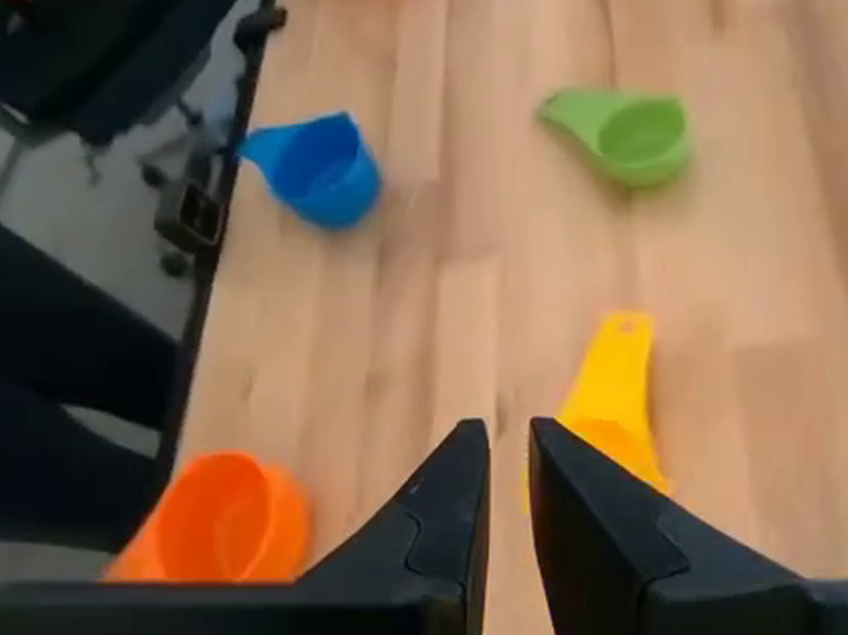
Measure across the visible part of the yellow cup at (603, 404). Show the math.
Physical span ≈ 4.8 cm
Edges: (560, 408), (651, 400)
Apparent span = √((651 - 560)² + (408 - 400)²) = 91 px
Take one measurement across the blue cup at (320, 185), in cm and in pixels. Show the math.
Physical span ≈ 9.2 cm
Edges: (292, 124), (341, 228)
Apparent span = √((341 - 292)² + (228 - 124)²) = 115 px
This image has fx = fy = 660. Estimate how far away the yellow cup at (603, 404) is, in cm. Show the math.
Depth = focal length · physical span / apparent span = 660 · 4.8 / 91 = 34.8 cm
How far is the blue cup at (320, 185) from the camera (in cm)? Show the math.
Depth = focal length · physical span / apparent span = 660 · 9.2 / 115 = 52.8 cm
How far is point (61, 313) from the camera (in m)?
0.802
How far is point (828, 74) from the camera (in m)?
0.425
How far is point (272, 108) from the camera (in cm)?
61.1
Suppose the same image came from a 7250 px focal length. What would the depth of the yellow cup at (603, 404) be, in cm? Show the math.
Depth = focal length · physical span / apparent span = 7250 · 4.8 / 91 = 382.4 cm
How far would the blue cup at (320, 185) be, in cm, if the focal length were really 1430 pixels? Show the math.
Depth = focal length · physical span / apparent span = 1430 · 9.2 / 115 = 114.4 cm
